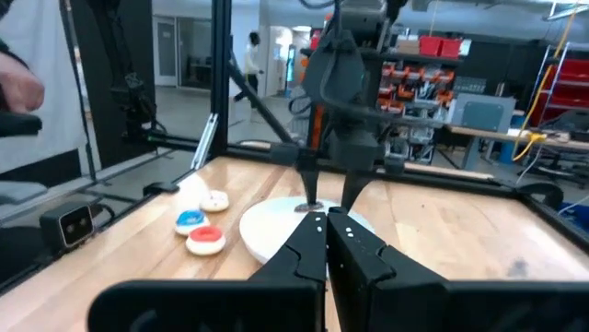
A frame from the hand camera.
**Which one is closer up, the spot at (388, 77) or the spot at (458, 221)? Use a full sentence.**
Between the spot at (388, 77) and the spot at (458, 221), the one closer to the camera is the spot at (458, 221).

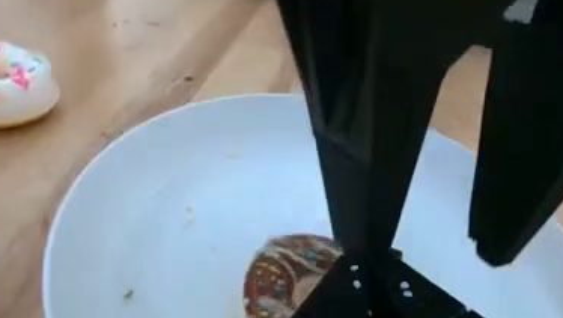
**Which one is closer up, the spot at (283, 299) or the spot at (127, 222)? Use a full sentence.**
Between the spot at (283, 299) and the spot at (127, 222), the one closer to the camera is the spot at (283, 299).

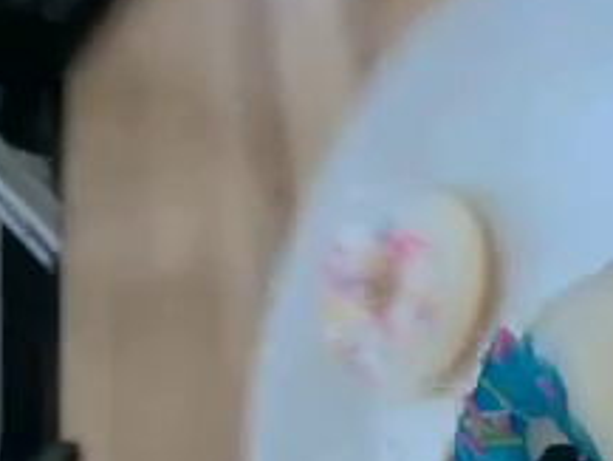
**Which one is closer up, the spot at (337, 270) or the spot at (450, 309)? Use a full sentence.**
Between the spot at (337, 270) and the spot at (450, 309), the one closer to the camera is the spot at (450, 309).

